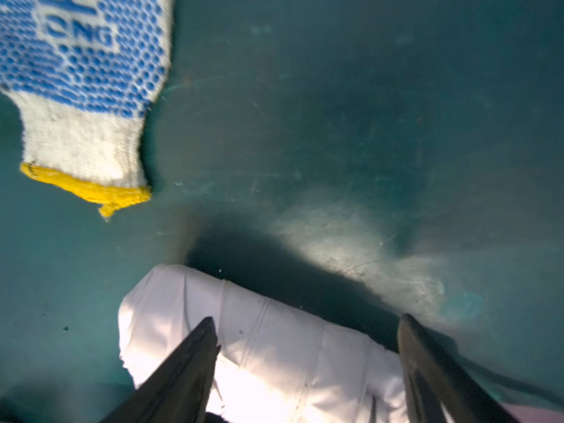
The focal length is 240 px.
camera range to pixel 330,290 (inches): 4.9
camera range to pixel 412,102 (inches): 3.4
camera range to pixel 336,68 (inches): 3.5
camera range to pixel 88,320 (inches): 7.4
